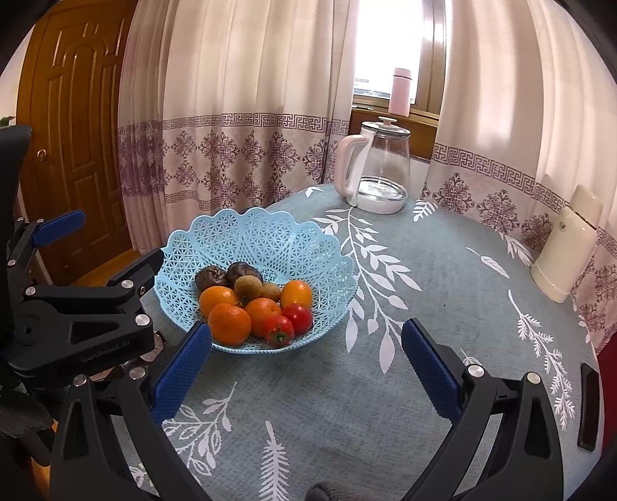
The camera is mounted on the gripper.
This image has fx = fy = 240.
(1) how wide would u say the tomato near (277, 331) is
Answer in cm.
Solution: 2.6
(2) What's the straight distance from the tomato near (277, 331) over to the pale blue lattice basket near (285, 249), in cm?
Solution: 15.6
